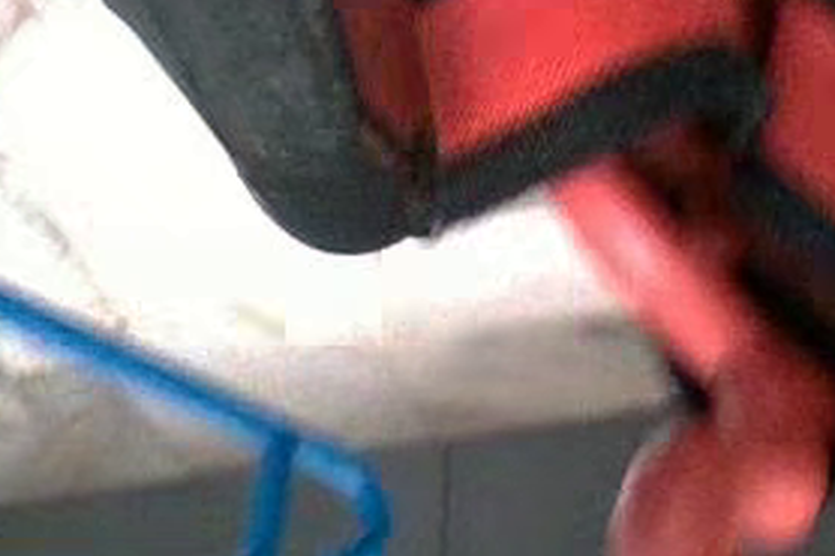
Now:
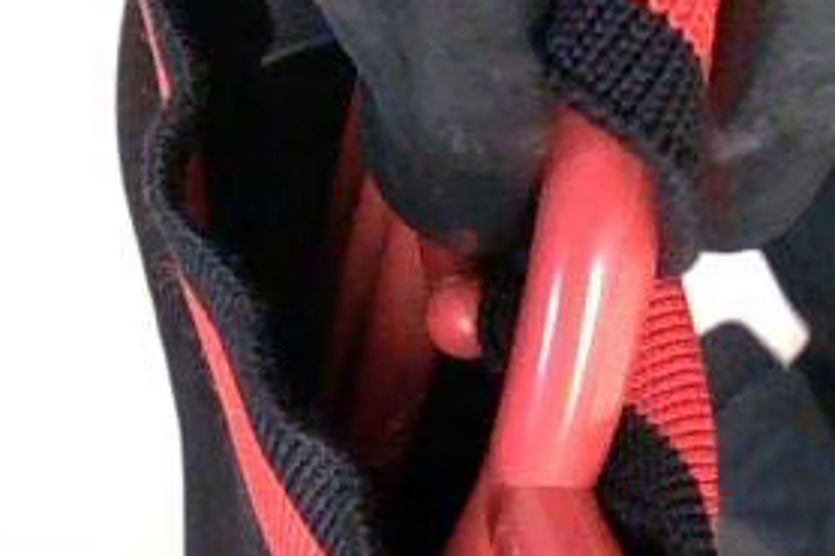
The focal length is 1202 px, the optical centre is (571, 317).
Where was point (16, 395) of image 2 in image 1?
[104, 180]
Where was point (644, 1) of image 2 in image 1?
moved
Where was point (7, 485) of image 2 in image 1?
[80, 274]
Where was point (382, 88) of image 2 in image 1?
on the gripper
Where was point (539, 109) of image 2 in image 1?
on the gripper
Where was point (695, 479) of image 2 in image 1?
on the gripper
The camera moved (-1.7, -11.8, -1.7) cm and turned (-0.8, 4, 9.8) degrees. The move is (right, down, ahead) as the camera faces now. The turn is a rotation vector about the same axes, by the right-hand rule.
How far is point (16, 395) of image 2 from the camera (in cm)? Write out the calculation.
In image 1: (104, 180)
Lens distortion: small
Corrected for the turn = (104, 180) rotated by (0.8, -4, -9.8) degrees = (-14, 250)
Parallax in y = 250 - 395 = -145 px
Pixels from centre = 250 - 317 = -67 px
Depth = (focal length * move down - pixels from centre * move ahead) / parallax = (1202 * (-11.8) - (-67) * (-1.7)) / (-145) = (-14183.6 - 113.9) / (-145) = -14297.5 / (-145) = 98.6 cm
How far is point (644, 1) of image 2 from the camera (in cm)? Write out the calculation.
In image 1: it moved, so can't triangulate
Depth ~ 6.0 cm
